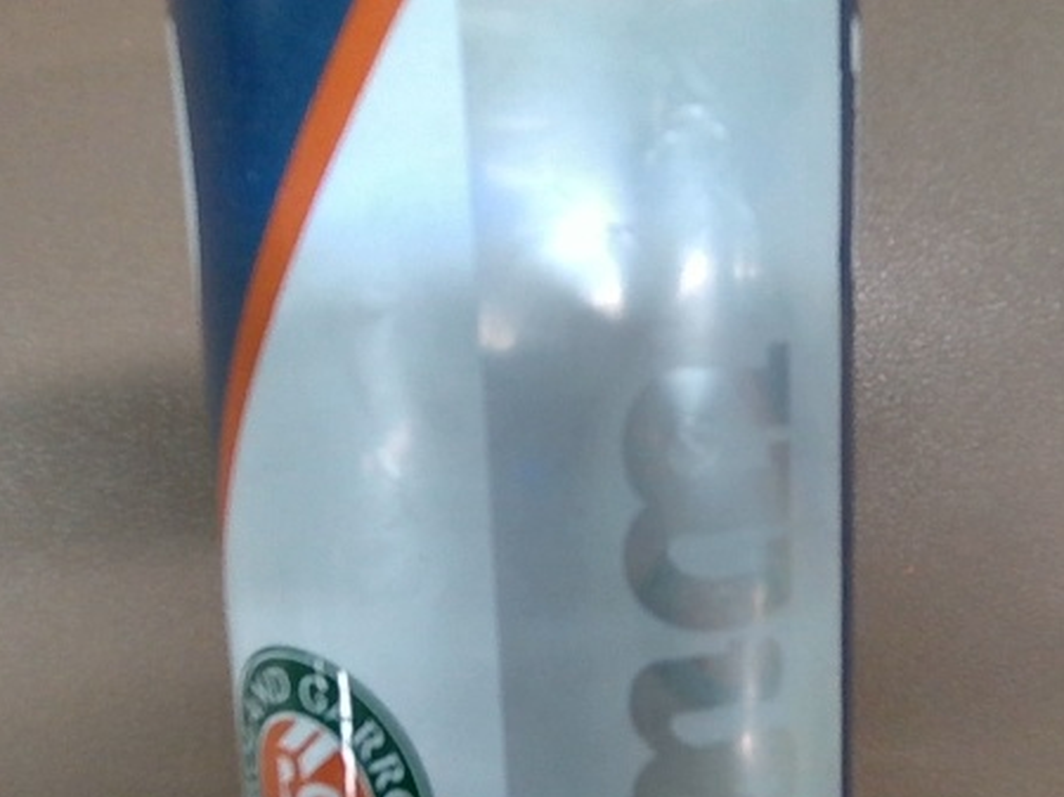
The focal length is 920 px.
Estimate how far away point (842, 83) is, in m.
0.093
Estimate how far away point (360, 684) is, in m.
0.078
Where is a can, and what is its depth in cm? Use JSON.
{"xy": [521, 206], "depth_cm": 7.6}
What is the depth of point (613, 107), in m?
0.076
